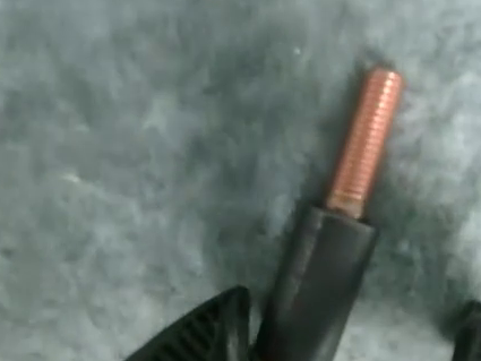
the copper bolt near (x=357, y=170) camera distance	10.6 centimeters
